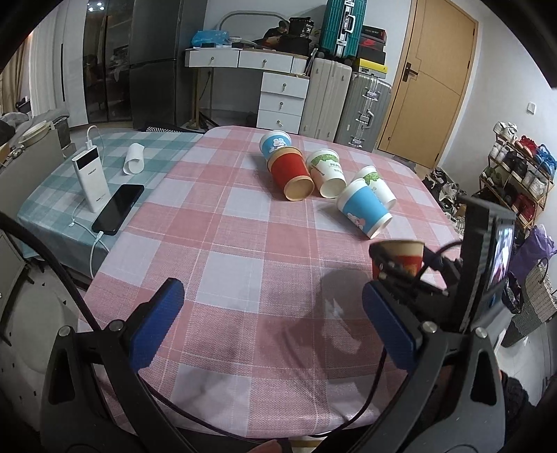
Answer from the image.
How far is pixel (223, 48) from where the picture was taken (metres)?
about 1.22 metres

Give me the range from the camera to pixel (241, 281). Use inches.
about 10 inches

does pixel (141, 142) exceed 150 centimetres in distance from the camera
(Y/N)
N

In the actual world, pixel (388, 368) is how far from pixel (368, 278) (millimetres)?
about 137 millimetres

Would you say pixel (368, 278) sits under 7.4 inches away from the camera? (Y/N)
N

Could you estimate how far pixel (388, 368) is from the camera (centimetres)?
about 19 centimetres

